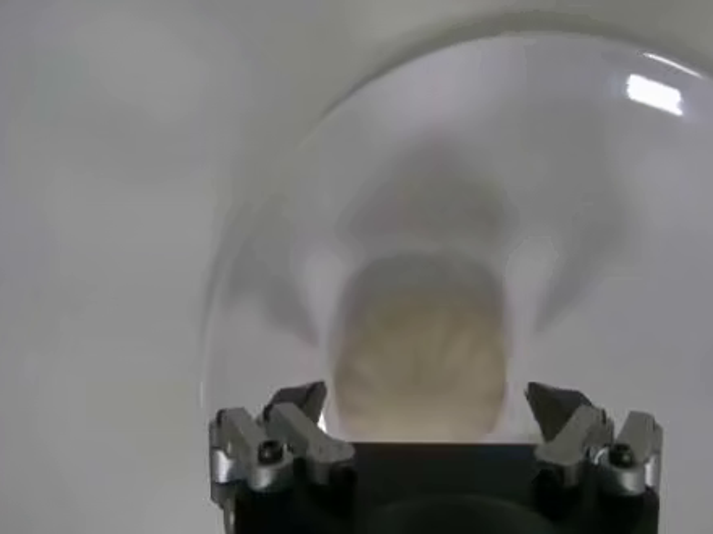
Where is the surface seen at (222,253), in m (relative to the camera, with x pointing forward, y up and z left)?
(0.260, 0.007, 0.063)

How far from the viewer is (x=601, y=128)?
0.235m

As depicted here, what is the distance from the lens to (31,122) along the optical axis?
0.871ft

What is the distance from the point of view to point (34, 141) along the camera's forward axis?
0.265 metres

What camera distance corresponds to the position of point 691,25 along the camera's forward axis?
0.249 meters

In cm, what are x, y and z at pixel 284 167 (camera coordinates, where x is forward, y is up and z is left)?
(25.3, 4.7, 3.3)

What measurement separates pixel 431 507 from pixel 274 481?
0.140ft

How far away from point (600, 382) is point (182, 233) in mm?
215

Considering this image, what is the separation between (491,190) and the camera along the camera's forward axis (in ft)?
0.810

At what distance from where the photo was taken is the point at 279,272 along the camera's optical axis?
0.824 ft

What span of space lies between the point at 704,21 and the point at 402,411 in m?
0.244

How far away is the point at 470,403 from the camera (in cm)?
25.8

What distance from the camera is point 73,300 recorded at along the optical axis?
0.866ft

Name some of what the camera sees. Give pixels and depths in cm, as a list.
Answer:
- baozi [418, 340]: 25.0 cm

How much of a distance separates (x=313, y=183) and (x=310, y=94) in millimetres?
47
